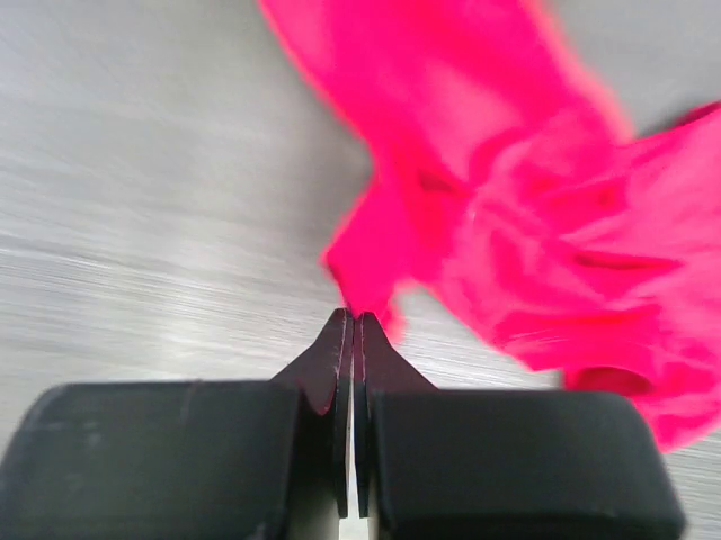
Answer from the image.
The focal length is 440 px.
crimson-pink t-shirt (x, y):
(507, 214)
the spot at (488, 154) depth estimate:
0.27 m
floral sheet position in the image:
Not in frame
